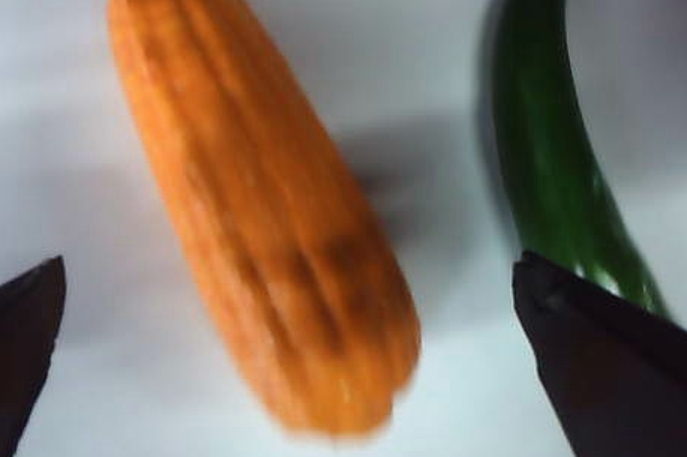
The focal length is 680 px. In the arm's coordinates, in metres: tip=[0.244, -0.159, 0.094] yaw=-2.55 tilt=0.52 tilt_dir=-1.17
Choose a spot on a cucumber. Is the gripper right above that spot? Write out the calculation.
Cucumber: pixel (552, 125)
Spot straight below the gripper: (286, 275)
Offset right in the image: about 0.078 m
Offset up in the image: about 0.039 m
Image right, in the arm's axes = (cos(yaw), sin(yaw)) = (cos(-2.55), sin(-2.55)) = (-0.830, -0.558)
Image up, in the arm's axes = (-sin(yaw), cos(yaw)) = (0.558, -0.830)
Move = offset right * image right + offset up * image up = 0.078 * (-0.830, -0.558) + 0.039 * (0.558, -0.830) = (-0.043, -0.076) m
Goal = tip + move = (0.244, -0.159) + (-0.043, -0.076) = (0.201, -0.235) m
Length of the move = sqrt((-0.043)^2 + (-0.076)^2) = 0.087 m
Lined up (within 0.02 m)? 0.087 >= 0.02, so no
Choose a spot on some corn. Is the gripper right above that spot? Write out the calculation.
Corn: pixel (252, 185)
Spot straight below the gripper: (286, 275)
Offset right in the image: about -0.007 m
Offset up in the image: about 0.019 m
Image right, in the arm's axes = (cos(yaw), sin(yaw)) = (cos(-2.55), sin(-2.55)) = (-0.830, -0.558)
Image up, in the arm's axes = (-sin(yaw), cos(yaw)) = (0.558, -0.830)
Move = offset right * image right + offset up * image up = -0.007 * (-0.830, -0.558) + 0.019 * (0.558, -0.830) = (0.016, -0.012) m
Goal = tip + move = (0.244, -0.159) + (0.016, -0.012) = (0.260, -0.171) m
Length of the move = sqrt(0.016^2 + (-0.012)^2) = 0.02000 m
Lined up (within 0.02 m)? 0.02000 >= 0.02, so no
